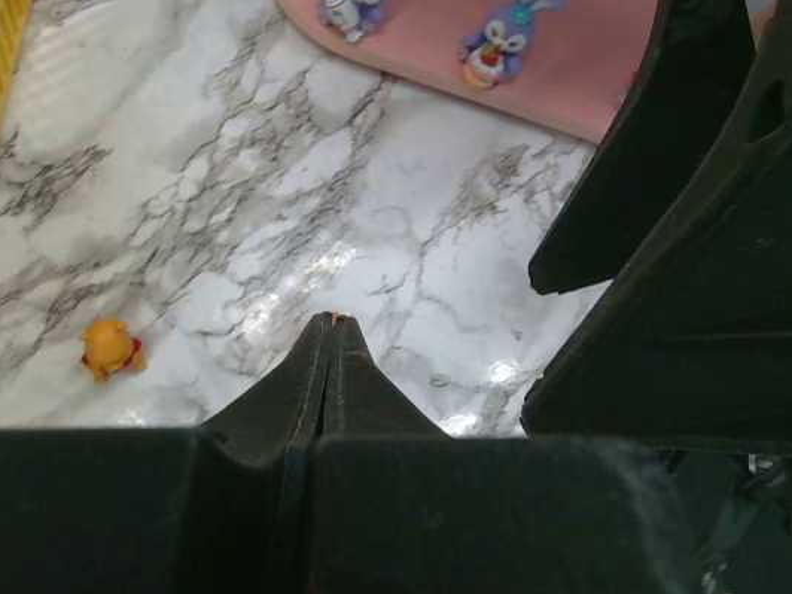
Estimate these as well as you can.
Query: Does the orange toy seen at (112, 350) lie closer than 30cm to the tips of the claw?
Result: Yep
